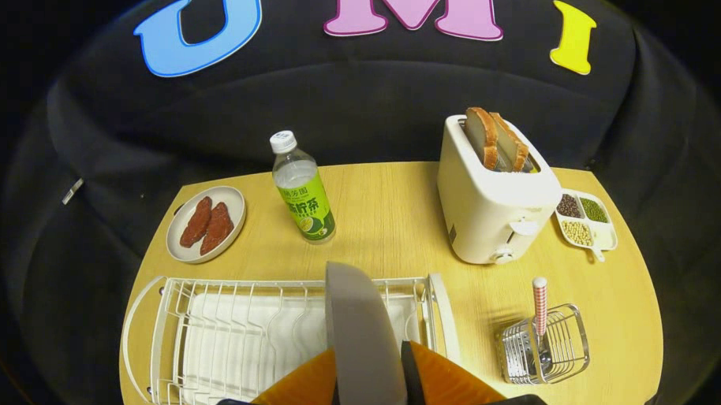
Operator: Is it more than 0.05 metres from the camera to the surface at (311, 391)?
Robot: Yes
Operator: What's the difference between how far the surface at (573, 309) is and how far the surface at (534, 399) is from the camera, in metres?
Robot: Roughly 0.144 metres
Operator: Determine the distance from the white toaster located at (492, 195) to the surface at (484, 123). Use metres.
Robot: Roughly 0.107 metres
Operator: Give me the depth of the white toaster located at (492, 195). Use metres.
Robot: Roughly 0.253 metres
Operator: The surface at (497, 399) and the surface at (484, 123): which of them is farther from the lens?
Robot: The surface at (484, 123)
